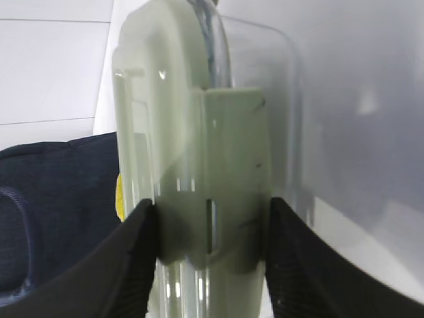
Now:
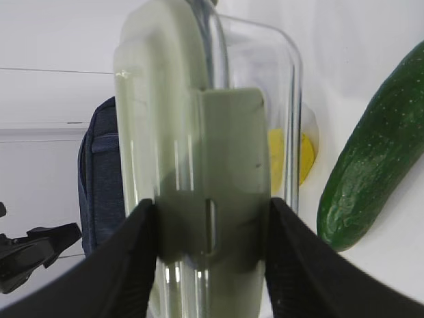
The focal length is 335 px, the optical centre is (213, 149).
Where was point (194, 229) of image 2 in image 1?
moved
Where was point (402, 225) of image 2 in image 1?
hidden
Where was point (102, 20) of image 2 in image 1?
[14, 77]
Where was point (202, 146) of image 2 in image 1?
moved
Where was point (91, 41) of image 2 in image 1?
[11, 96]
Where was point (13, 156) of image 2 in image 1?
out of view
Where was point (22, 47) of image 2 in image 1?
out of view
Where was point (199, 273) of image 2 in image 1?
moved
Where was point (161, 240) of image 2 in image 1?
on the gripper
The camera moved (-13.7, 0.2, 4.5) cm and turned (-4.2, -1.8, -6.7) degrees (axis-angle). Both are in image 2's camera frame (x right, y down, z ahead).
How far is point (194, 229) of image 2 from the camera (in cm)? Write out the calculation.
In image 1: it moved, so can't triangulate
Estimated depth ≈ 9.8 cm
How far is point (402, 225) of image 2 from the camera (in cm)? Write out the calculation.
In image 1: hidden, so can't triangulate
Estimated depth ≈ 22.5 cm
